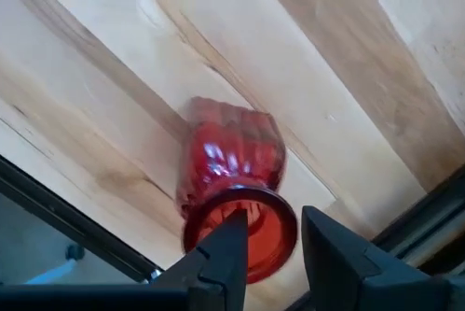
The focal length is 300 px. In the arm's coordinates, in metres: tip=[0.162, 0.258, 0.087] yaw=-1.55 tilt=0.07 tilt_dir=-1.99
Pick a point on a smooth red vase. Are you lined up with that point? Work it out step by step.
Smooth red vase: at (233, 162)
Going straight down, the gripper lands at: (275, 219)
Offset right in the picture ≈ -0.015 m
Offset up in the picture ≈ 0.013 m
Picture right, in the arm's axes = (cos(yaw), sin(yaw)) = (cos(-1.55), sin(-1.55)) = (0.021, -1.000)
Picture up, in the arm's axes = (-sin(yaw), cos(yaw)) = (1.000, 0.021)
Move = offset right × picture right + offset up × picture up = -0.015 × (0.021, -1.000) + 0.013 × (1.000, 0.021) = (0.013, 0.015) m
Goal = tip + move = (0.162, 0.258) + (0.013, 0.015) = (0.175, 0.273) m
Distance to move = √(0.013² + 0.015²) = 0.01985 m
Lined up (within 0.02 m)? 0.01985 < 0.02, so yes
